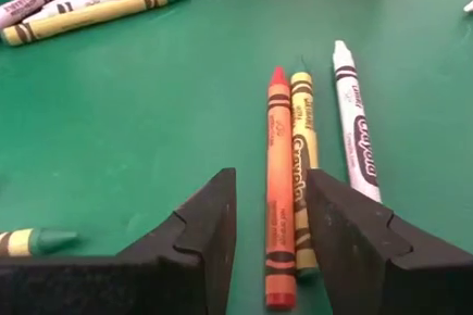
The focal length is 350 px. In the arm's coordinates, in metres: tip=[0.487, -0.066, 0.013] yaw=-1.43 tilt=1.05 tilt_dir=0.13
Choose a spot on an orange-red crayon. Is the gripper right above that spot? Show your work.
Orange-red crayon: at (278, 151)
Where the gripper would land: (271, 191)
Offset right in the image ≈ 0.004 m
Offset up in the image ≈ 0.017 m
Image right, in the arm's axes = (cos(yaw), sin(yaw)) = (cos(-1.43), sin(-1.43)) = (0.140, -0.990)
Image up, in the arm's axes = (-sin(yaw), cos(yaw)) = (0.990, 0.140)
Move = offset right × image right + offset up × image up = 0.004 × (0.140, -0.990) + 0.017 × (0.990, 0.140) = (0.017, -0.002) m
Goal = tip + move = (0.487, -0.066) + (0.017, -0.002) = (0.504, -0.068) m
Length of the move = √(0.017² + (-0.002)²) = 0.017 m
Lined up (within 0.02 m)? 0.017 < 0.02, so yes
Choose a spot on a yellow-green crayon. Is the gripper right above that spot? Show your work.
Yellow-green crayon: at (25, 33)
Where the gripper would land: (271, 191)
Offset right in the image ≈ -0.110 m
Offset up in the image ≈ 0.081 m
Image right, in the arm's axes = (cos(yaw), sin(yaw)) = (cos(-1.43), sin(-1.43)) = (0.140, -0.990)
Image up, in the arm's axes = (-sin(yaw), cos(yaw)) = (0.990, 0.140)
Move = offset right × image right + offset up × image up = -0.110 × (0.140, -0.990) + 0.081 × (0.990, 0.140) = (0.065, 0.120) m
Goal = tip + move = (0.487, -0.066) + (0.065, 0.120) = (0.552, 0.054) m
Length of the move = √(0.065² + 0.120²) = 0.136 m
Lined up (within 0.02 m)? 0.136 ≥ 0.02, so no
